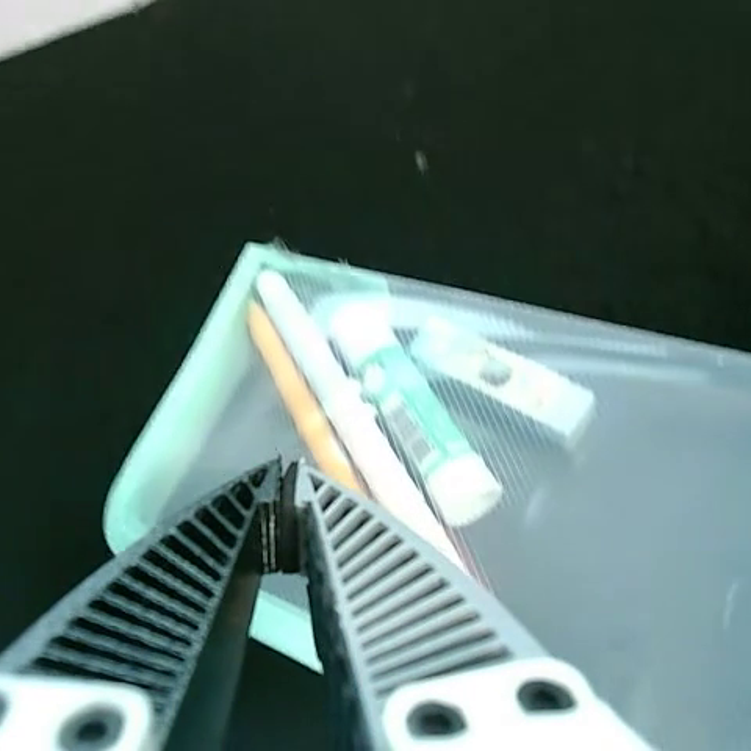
Prompt: Measure longest side of the small eraser at (x=449, y=351). Give it in centimetres.
Response: approximately 6.5 centimetres

Prompt: What's the grasp width for the small eraser at (x=449, y=351) in centimetres?
Response: approximately 1.8 centimetres

Prompt: Work out how far the small eraser at (x=449, y=351) is from the camera's viewpoint. Give it in centimetres.
Response: approximately 24.9 centimetres

